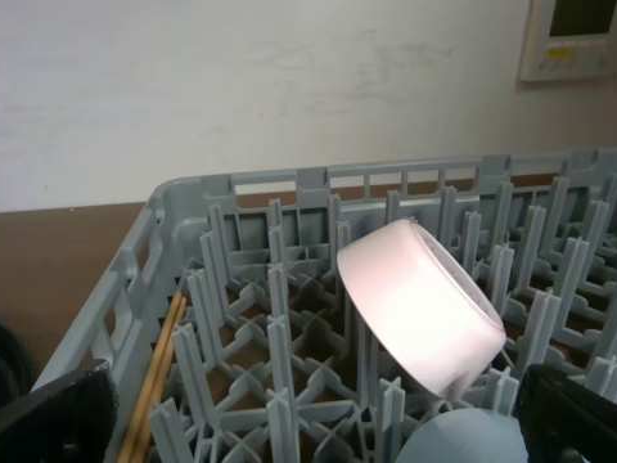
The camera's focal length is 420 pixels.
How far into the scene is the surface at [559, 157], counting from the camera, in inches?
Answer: It's roughly 17.0in from the lens.
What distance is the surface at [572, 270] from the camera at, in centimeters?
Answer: Estimated at 31.1cm.
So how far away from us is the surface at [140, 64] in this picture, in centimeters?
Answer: It's about 54.0cm away.
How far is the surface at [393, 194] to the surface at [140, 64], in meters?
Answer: Straight line: 0.373m.
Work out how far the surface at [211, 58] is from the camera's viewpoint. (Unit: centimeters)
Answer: It's roughly 54.2cm from the lens.
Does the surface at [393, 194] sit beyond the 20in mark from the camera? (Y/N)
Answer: N.
